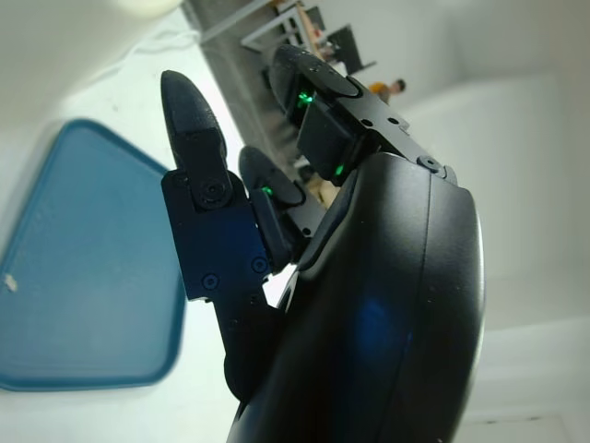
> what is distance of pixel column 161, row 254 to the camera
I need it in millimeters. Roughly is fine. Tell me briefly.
Approximately 310 mm.
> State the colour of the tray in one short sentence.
The tray is blue.
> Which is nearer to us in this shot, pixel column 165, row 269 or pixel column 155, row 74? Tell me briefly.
pixel column 165, row 269
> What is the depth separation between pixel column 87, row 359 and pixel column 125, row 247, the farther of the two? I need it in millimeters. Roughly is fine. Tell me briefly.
Roughly 56 mm farther from the camera.
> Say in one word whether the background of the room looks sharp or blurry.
Blurry
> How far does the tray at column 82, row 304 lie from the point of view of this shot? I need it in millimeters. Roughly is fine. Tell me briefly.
The depth is 225 mm.
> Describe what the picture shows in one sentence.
A black robotic hand with small green lights is held above a white surface with a blue tray on it, with a room blurred in the background.
